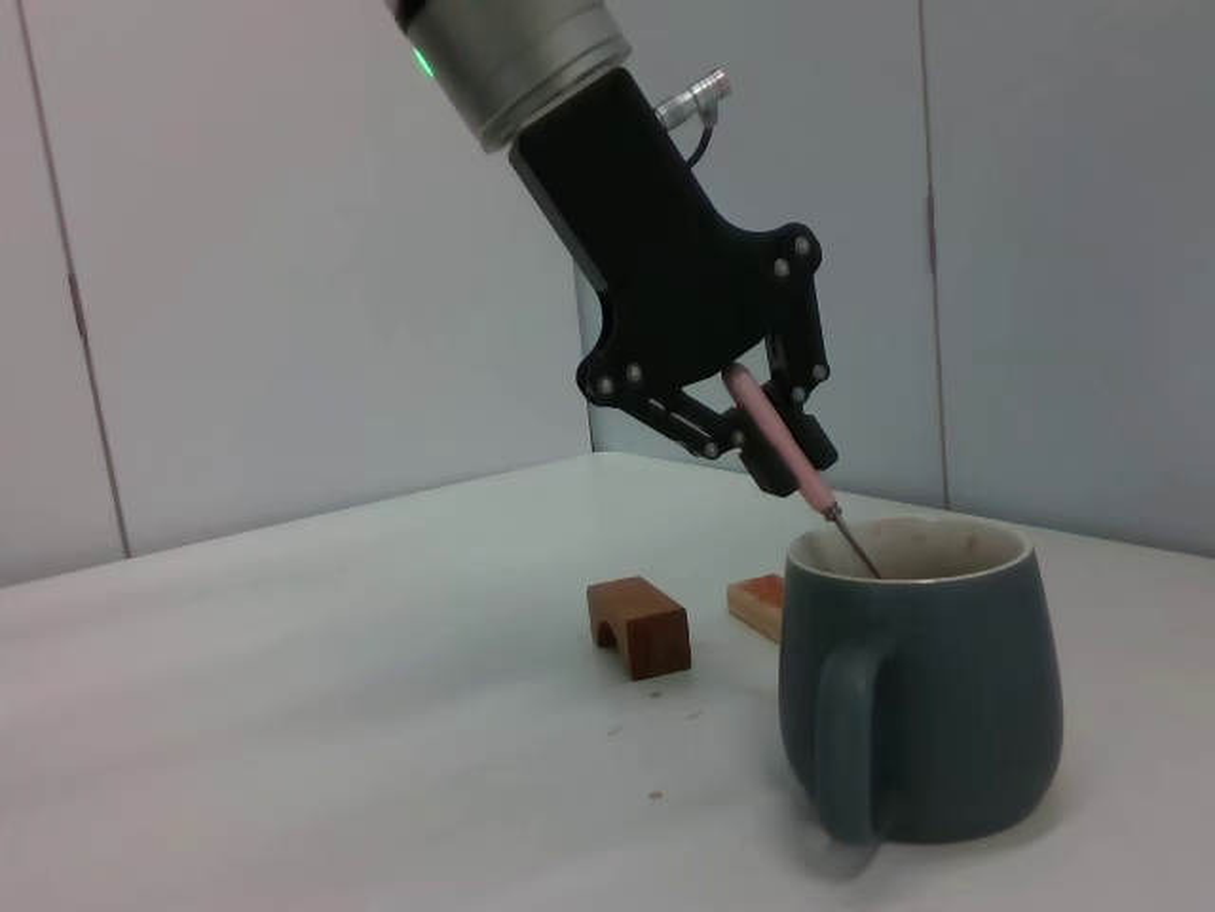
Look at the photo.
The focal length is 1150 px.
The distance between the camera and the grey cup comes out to 35.1 cm.
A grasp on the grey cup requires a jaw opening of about 8.7 cm.
